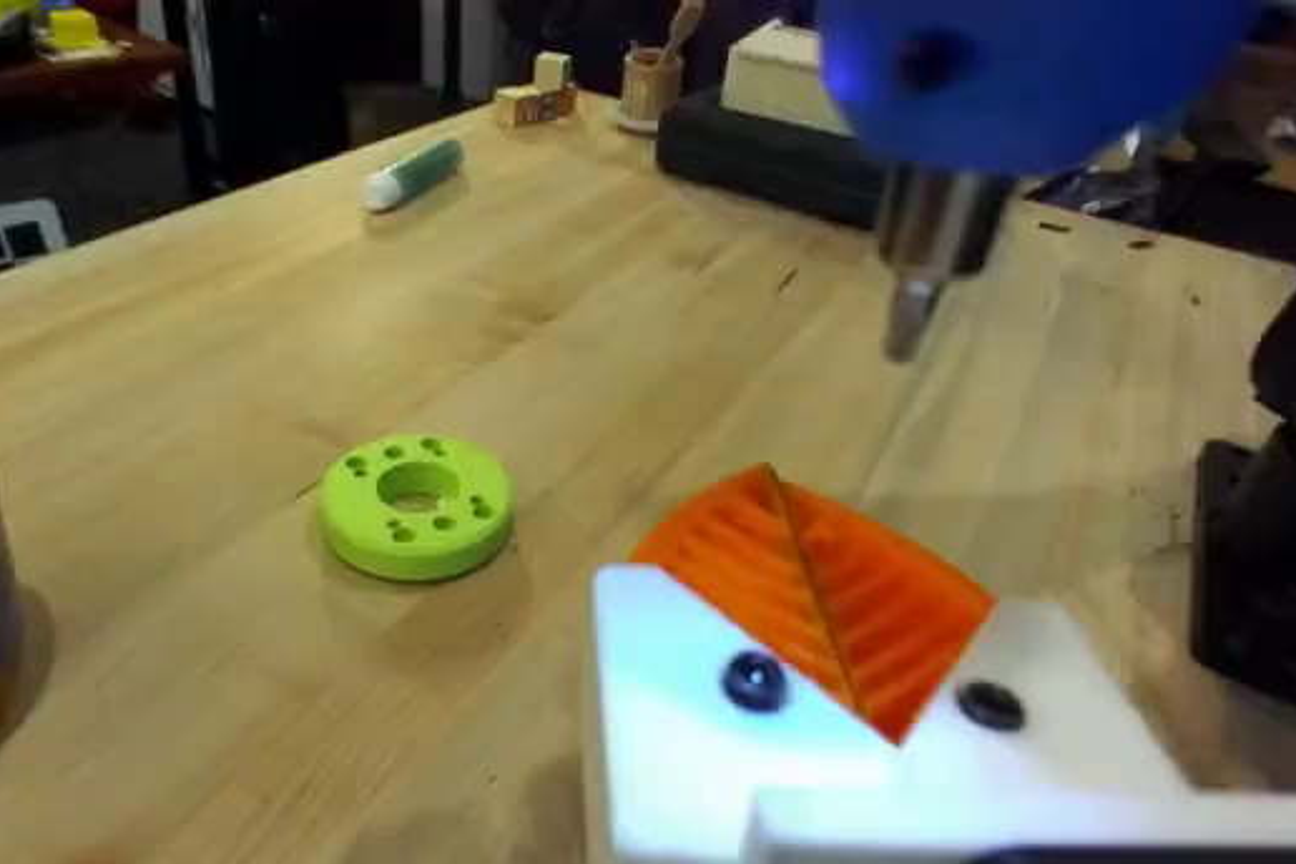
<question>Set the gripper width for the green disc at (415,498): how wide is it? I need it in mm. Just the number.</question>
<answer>83</answer>
